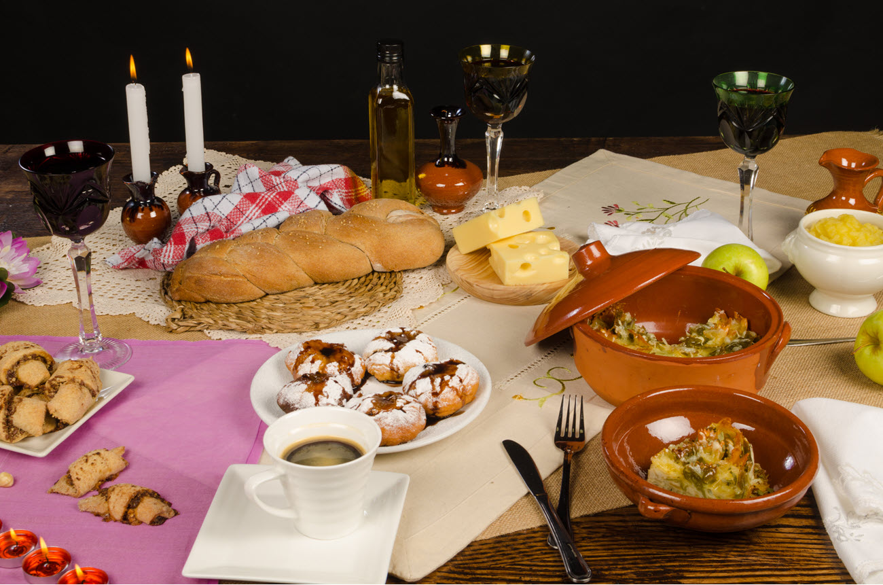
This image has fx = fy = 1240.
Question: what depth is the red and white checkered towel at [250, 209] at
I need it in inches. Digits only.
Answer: 51.8

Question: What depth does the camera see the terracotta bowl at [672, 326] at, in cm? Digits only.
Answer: 109.9

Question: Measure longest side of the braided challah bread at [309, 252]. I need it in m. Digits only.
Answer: 0.272

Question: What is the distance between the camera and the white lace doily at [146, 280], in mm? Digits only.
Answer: 1279

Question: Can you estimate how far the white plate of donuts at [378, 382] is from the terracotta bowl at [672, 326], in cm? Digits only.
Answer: 26.6

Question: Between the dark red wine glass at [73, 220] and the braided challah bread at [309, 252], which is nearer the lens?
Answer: dark red wine glass

